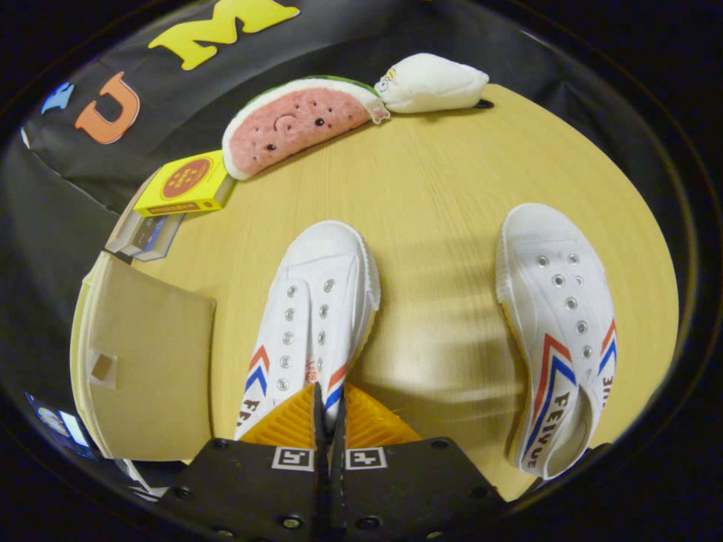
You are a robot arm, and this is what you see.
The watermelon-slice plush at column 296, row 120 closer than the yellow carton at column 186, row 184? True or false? True.
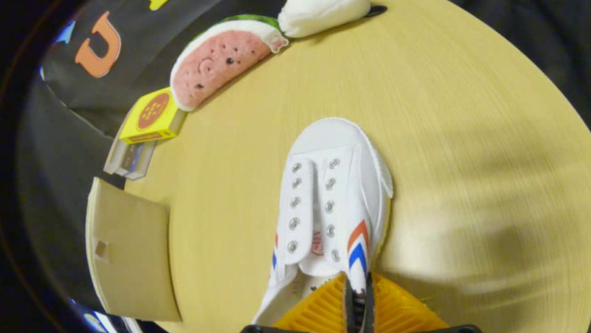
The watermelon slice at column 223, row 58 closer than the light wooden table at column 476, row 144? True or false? False.
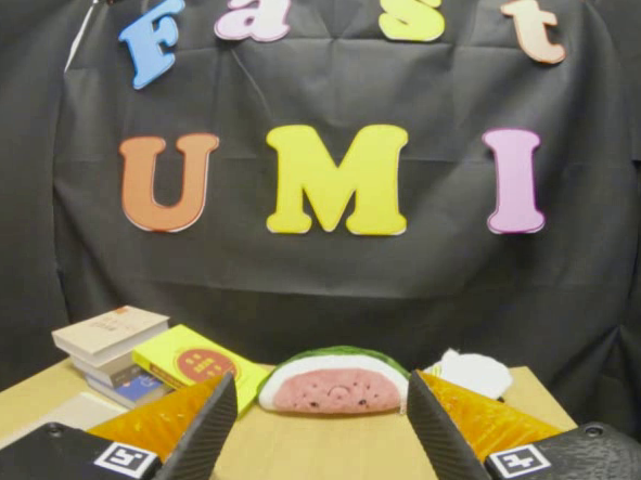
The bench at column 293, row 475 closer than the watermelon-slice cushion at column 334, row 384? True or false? True.
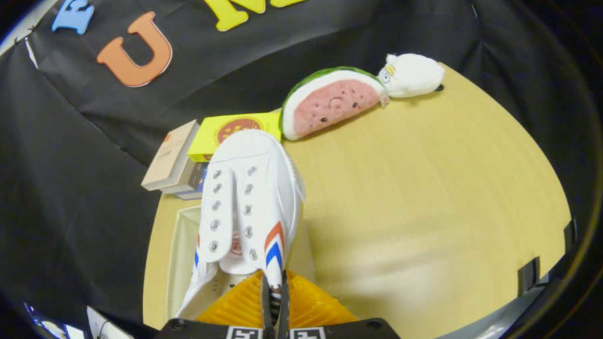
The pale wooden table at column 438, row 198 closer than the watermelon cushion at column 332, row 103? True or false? True.
